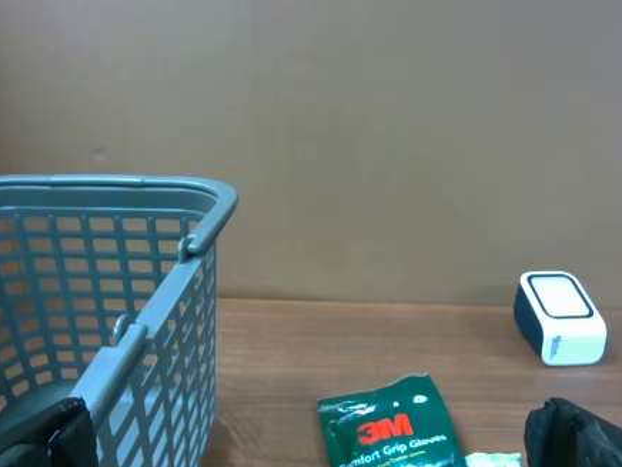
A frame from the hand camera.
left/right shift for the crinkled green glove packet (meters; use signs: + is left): -0.077
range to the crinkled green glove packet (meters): 0.446
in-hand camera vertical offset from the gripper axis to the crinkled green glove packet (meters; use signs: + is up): -0.302
